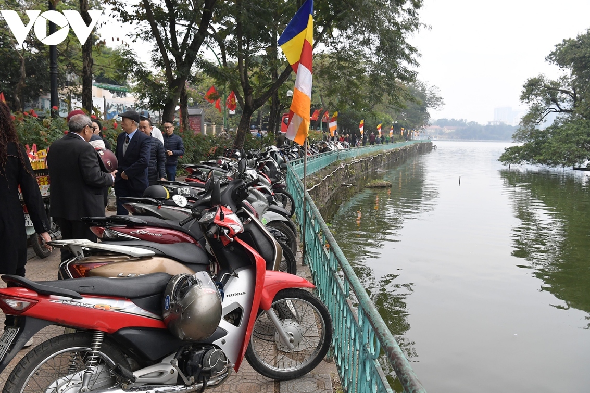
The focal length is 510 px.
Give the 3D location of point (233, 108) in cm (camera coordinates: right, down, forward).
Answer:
(-303, -433, 2495)

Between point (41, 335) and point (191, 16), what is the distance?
12.2 m

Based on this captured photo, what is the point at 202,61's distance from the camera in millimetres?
15845

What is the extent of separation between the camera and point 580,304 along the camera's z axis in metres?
8.95

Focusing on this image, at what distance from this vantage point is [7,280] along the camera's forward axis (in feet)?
7.35

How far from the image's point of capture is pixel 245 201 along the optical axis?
5.02 meters

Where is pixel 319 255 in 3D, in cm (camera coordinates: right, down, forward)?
(22, 52, 449)

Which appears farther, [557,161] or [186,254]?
[557,161]

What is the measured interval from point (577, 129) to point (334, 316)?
3177cm

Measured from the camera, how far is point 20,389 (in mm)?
2202

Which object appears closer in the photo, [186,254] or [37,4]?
[186,254]

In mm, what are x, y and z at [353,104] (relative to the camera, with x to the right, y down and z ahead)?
(2700, -4270, 23699)

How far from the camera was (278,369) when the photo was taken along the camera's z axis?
3327mm

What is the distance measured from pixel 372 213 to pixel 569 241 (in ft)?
18.9

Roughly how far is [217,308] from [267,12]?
49.3 ft

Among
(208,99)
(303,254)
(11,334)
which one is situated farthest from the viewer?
(208,99)

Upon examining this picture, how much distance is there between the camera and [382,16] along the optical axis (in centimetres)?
1653

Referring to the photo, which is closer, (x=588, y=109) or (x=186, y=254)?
(x=186, y=254)

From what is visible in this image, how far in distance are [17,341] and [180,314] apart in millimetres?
705

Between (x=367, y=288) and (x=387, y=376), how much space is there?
3194 millimetres

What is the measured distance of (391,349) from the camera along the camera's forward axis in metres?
1.99

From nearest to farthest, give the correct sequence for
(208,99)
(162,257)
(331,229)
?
(162,257)
(331,229)
(208,99)

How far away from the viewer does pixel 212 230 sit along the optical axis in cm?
287
